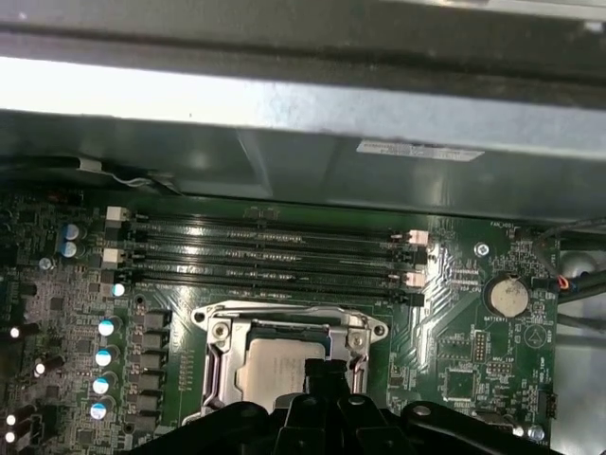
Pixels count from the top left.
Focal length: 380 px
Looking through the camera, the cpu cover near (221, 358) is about 18.9 cm away.
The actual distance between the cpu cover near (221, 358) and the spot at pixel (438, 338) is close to 11.4 cm.
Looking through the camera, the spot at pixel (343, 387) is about 13.1 cm away.
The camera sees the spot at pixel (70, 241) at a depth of 18.9 cm.
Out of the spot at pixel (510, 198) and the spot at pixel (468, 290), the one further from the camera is the spot at pixel (468, 290).
